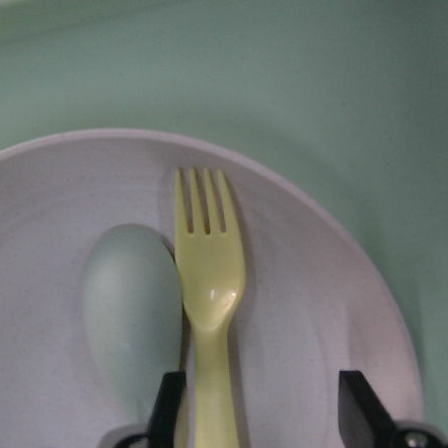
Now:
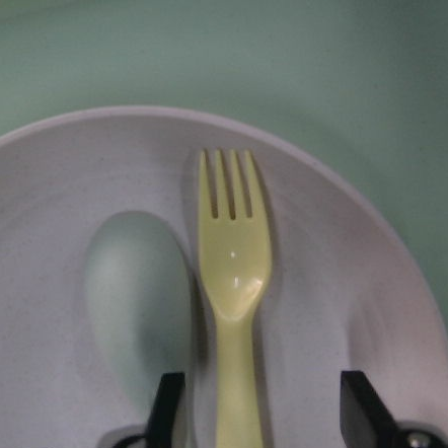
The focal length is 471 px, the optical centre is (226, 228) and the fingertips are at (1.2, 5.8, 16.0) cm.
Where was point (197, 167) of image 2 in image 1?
[172, 185]
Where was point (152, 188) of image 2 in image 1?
[131, 203]
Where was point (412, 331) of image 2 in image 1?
[379, 339]
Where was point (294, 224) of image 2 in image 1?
[266, 237]
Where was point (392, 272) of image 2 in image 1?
[359, 282]
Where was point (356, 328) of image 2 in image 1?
[328, 336]
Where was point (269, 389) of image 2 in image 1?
[245, 396]
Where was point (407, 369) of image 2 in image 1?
[377, 374]
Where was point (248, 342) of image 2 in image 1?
[224, 350]
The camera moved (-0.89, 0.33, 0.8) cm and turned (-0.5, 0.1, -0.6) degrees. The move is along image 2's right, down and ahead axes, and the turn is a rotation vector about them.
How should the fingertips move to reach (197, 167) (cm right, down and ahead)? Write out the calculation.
In image 1: (172, 185)
Lens distortion: small
Without the rotation = (172, 185) rotated by (0.5, -0.1, 0.6) degrees = (172, 180)
Disparity in x = 172 − 197 = -25 px
Pixels from centre = 172 − 226 = -54 px
Depth = (focal length × move right − pixels from centre × move ahead) / disparity = (471 × (-0.89) − (-54) × 0.8) / (-25) = (-419.19 − (-43.2)) / (-25) = -375.99 / (-25) = 15.0 cm
Right of the camera = (x − centre x) × depth / focal length = (197 − 226) × 15.0 / 471 = -0.9 cm
Down from the camera = (y − centre y) × depth / focal length = (167 − 228) × 15.0 / 471 = -1.9 cm
From the fingertips = (right, down, depth) − fingertips = (-0.9, -1.9, 15.0) − (1.2, 5.8, 16.0) = (-2.1, -7.7, -1.0) cm
Between the fingers? no
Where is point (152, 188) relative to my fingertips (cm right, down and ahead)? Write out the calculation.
In image 1: (131, 203)
Lens distortion: small
Without the rotation = (131, 203) rotated by (0.5, -0.1, 0.6) degrees = (130, 198)
Disparity in x = 130 − 152 = -22 px
Pixels from centre = 130 − 226 = -96 px
Depth = (focal length × move right − pixels from centre × move ahead) / disparity = (471 × (-0.89) − (-96) × 0.8) / (-22) = (-419.19 − (-76.8)) / (-22) = -342.39 / (-22) = 15.6 cm
Right of the camera = (x − centre x) × depth / focal length = (152 − 226) × 15.6 / 471 = -2.5 cm
Down from the camera = (y − centre y) × depth / focal length = (188 − 228) × 15.6 / 471 = -1.3 cm
From the fingertips = (right, down, depth) − fingertips = (-2.5, -1.3, 15.6) − (1.2, 5.8, 16.0) = (-3.7, -7.1, -0.4) cm
Between the fingers? no
